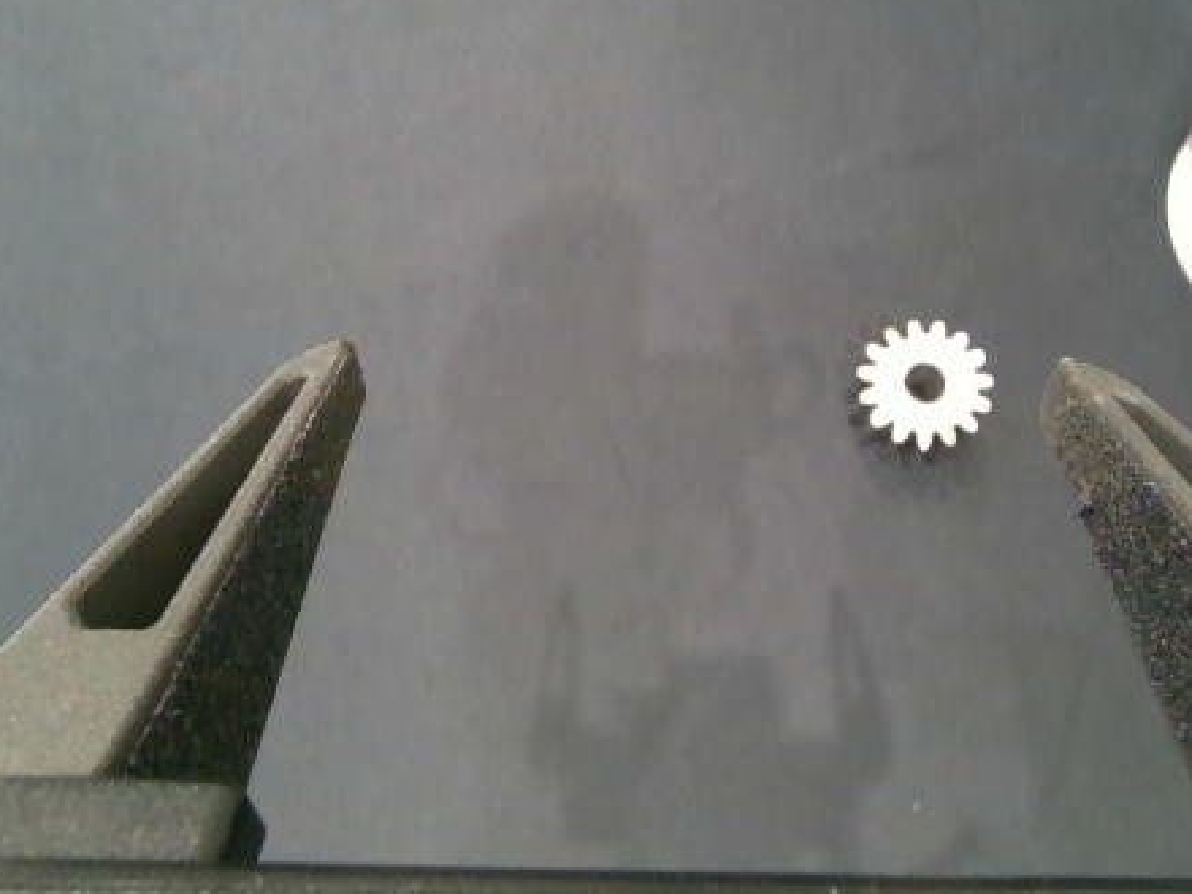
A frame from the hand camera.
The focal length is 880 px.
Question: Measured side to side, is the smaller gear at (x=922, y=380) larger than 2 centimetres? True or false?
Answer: True.

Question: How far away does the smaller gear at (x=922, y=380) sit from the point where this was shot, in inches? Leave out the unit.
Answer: 13.4

